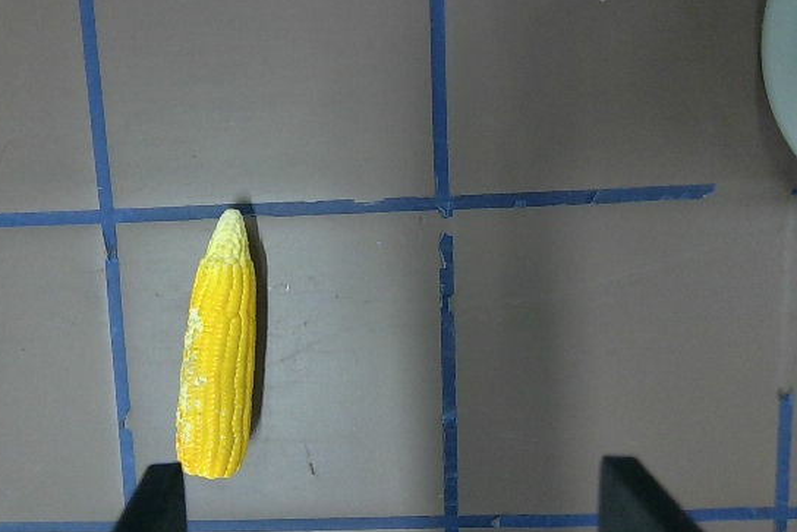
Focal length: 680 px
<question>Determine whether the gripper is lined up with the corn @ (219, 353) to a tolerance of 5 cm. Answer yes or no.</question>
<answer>no</answer>
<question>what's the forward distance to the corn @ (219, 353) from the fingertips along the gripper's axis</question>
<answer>Approximately 11.2 in.</answer>
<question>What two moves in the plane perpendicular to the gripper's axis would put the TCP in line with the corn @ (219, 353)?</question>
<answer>Left 3.6 in, then down 2.2 in.</answer>
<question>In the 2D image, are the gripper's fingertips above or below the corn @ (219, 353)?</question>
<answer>Below.</answer>
